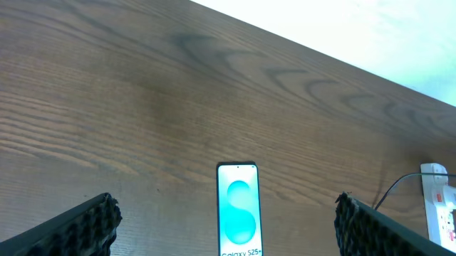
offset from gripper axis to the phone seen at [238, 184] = 1 cm right and 19 cm down.
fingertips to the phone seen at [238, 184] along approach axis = 24 cm.
